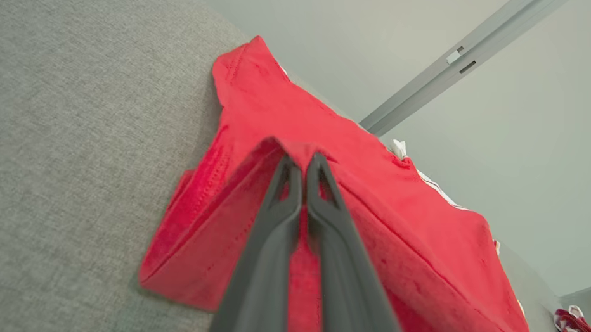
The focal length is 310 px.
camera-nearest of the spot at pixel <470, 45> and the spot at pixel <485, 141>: the spot at pixel <470, 45>
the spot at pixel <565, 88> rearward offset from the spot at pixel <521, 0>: 10.2 centimetres
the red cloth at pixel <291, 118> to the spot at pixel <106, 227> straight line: 17.5 centimetres
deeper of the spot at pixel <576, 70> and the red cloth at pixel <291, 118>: the spot at pixel <576, 70>
